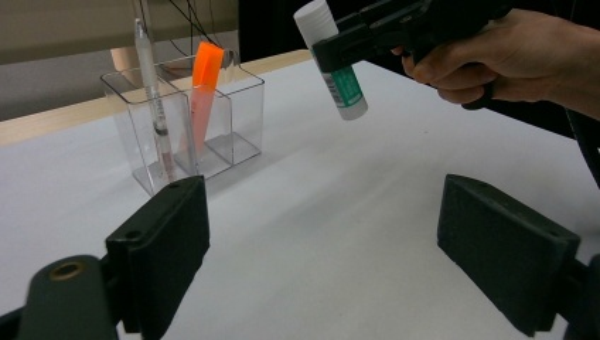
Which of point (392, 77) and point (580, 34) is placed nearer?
point (580, 34)

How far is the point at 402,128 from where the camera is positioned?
437 millimetres

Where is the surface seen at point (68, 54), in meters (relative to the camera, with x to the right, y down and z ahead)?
(-1.033, -0.517, 1.360)

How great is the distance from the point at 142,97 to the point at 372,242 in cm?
24.6

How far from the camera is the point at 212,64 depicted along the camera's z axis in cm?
27.3

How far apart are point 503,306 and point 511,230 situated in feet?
0.068

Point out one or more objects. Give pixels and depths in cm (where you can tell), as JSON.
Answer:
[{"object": "orange marker", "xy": [201, 85], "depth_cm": 25.1}, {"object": "slim clear pen", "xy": [152, 91]}]

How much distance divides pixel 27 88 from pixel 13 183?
6.646ft

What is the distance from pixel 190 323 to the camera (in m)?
0.202

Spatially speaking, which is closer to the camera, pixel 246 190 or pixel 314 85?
pixel 246 190

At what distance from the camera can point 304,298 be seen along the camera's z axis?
0.736 ft

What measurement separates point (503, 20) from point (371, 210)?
18.3 cm

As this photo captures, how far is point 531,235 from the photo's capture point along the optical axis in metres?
0.068

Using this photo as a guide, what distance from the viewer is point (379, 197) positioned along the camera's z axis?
317mm

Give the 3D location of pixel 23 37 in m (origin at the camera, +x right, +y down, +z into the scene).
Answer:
(-1.109, -0.532, 1.226)

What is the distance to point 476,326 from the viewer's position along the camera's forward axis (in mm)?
220

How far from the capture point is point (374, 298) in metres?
0.230

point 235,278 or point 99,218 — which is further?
point 99,218
